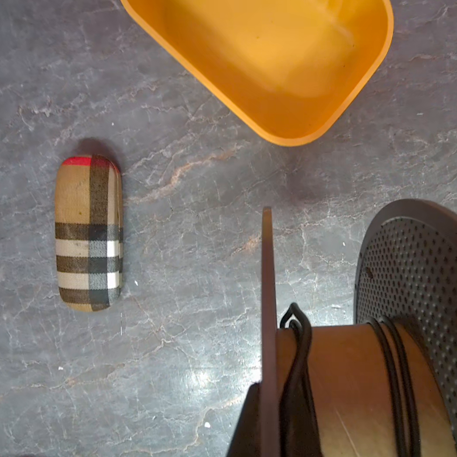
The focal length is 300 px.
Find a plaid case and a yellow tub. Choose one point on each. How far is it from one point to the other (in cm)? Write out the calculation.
Plaid case: pixel (88, 186), depth ≈ 31.1 cm
Yellow tub: pixel (283, 39), depth ≈ 32.6 cm
Offset in the image plane ≈ 25.7 cm
Depth offset = 32.6 − 31.1 = 1.5 cm
Total distance = √(offset in the image plane² + depth offset²) = √(25.7² + 1.5²) = 25.7 cm
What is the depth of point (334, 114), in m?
0.268
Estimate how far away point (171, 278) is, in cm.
34.9
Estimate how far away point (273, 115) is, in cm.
33.0
